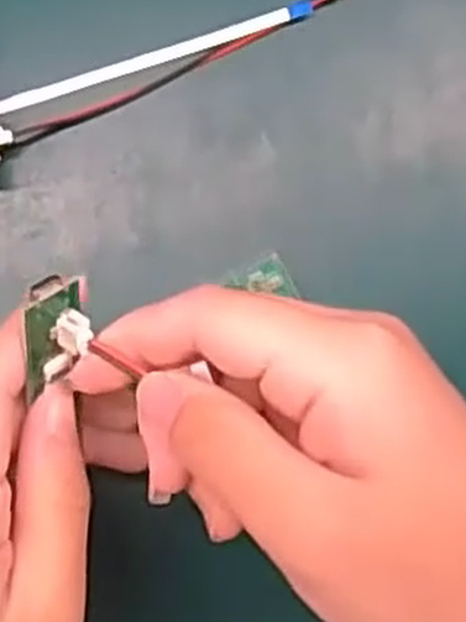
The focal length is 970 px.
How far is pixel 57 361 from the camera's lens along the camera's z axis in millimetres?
244

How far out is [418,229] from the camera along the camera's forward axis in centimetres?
32.9

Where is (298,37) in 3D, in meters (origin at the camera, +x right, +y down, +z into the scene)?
(0.023, -0.093, 0.327)

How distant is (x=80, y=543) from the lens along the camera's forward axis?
9.59 inches

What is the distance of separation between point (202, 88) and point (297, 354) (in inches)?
5.55

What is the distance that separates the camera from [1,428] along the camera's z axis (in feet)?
0.75

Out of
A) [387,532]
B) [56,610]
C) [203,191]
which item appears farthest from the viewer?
[203,191]

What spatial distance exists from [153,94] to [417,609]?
186 millimetres

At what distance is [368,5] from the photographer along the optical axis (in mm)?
329

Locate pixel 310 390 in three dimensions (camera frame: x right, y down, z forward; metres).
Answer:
(0.016, 0.016, 0.211)

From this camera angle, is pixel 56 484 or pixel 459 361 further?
pixel 459 361

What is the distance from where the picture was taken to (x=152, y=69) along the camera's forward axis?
325 millimetres

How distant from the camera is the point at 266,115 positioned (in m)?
0.33

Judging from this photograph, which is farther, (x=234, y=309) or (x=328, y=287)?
(x=328, y=287)

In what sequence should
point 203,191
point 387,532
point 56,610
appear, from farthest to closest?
point 203,191
point 56,610
point 387,532

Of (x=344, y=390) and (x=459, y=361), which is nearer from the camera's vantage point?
(x=344, y=390)

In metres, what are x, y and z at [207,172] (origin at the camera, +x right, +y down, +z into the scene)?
(-0.009, -0.046, 0.323)

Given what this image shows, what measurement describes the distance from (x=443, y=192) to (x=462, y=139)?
19 mm

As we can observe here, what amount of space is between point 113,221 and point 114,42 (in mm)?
63

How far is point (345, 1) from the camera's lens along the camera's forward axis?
1.077ft

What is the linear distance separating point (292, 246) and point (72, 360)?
10.7 centimetres

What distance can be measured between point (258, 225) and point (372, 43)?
7.4cm

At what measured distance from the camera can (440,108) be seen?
1.077 feet
